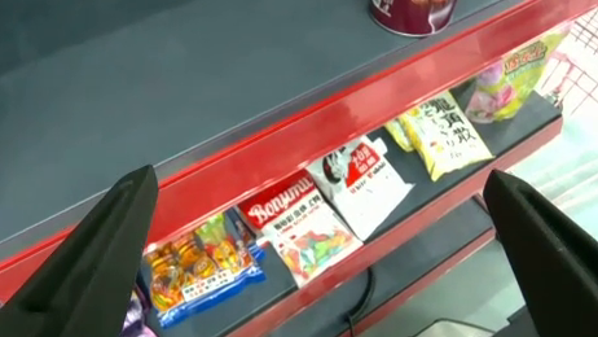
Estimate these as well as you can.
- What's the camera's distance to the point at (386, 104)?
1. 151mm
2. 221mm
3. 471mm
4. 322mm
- 4
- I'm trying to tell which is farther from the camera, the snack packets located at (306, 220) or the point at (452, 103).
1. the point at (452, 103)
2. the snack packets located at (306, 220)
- 1
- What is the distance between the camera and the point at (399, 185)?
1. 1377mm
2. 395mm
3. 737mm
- 3
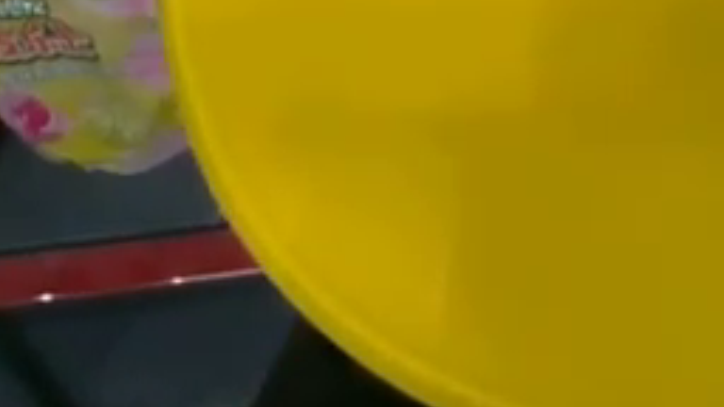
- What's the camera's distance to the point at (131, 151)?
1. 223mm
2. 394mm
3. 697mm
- 3
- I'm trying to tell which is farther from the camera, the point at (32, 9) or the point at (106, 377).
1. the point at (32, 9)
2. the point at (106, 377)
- 2
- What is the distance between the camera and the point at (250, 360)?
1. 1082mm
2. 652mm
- 1
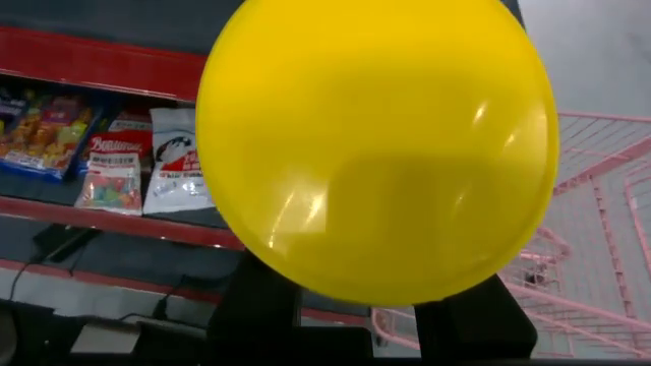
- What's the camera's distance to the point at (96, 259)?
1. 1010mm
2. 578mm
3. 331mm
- 1
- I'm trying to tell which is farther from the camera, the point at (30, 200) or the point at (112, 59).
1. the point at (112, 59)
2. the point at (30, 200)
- 2
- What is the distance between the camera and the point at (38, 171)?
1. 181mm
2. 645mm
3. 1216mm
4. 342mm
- 2
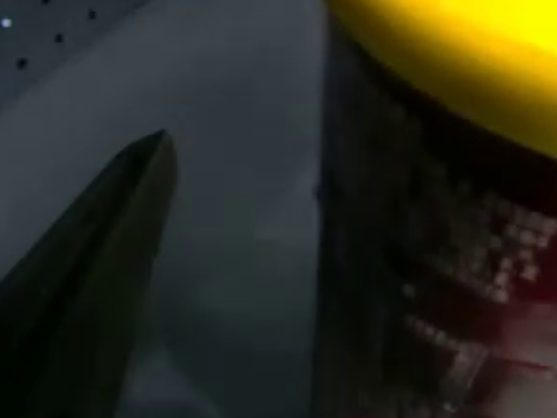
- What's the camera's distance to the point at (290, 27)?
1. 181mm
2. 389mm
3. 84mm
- 2
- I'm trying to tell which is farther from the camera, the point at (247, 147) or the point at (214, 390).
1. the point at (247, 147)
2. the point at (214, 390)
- 1
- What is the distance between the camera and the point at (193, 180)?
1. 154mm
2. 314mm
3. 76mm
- 2
